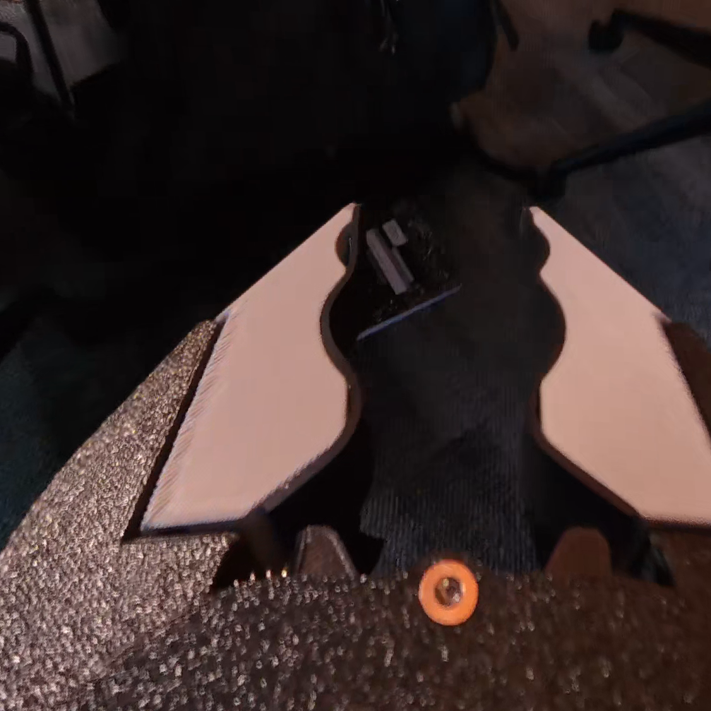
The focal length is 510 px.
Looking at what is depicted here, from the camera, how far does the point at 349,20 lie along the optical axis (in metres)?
0.412

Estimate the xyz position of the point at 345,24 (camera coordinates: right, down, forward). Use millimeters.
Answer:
(-8, -294, 414)

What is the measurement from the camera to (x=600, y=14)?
0.865 m

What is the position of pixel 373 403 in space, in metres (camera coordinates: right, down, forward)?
(0.032, 0.052, 0.668)

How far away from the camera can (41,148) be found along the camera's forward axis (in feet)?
1.812

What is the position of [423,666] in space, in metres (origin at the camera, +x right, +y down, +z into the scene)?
(0.007, 0.028, 0.052)

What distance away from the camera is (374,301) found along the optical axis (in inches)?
27.35

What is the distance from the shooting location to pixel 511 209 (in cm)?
73.7

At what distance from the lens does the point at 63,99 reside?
2.168 feet

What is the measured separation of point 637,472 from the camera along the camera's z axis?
6.6cm

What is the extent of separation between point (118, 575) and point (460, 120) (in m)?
0.872

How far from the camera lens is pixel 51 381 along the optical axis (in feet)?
2.391

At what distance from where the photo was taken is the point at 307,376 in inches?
3.42

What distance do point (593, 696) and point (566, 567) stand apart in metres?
0.013
